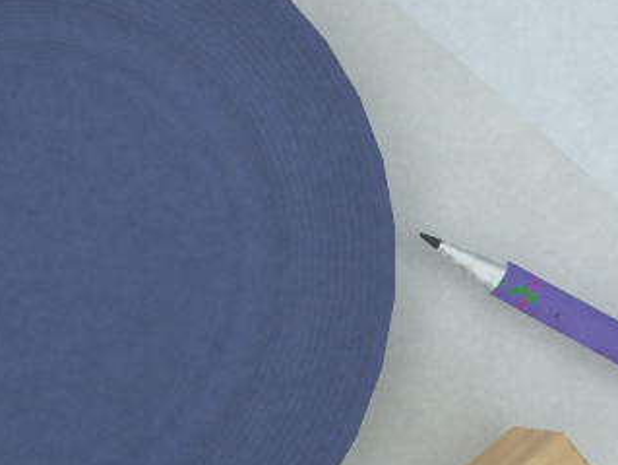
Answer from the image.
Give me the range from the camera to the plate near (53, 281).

17 centimetres

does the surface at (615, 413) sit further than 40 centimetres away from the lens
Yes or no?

no

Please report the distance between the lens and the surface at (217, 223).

18 centimetres

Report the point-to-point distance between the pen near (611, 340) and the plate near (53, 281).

14 centimetres

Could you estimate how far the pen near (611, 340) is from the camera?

17 centimetres

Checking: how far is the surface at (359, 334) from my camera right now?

16 centimetres

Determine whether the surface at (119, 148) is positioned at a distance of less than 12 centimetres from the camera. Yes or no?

no

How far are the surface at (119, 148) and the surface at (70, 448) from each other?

8 centimetres

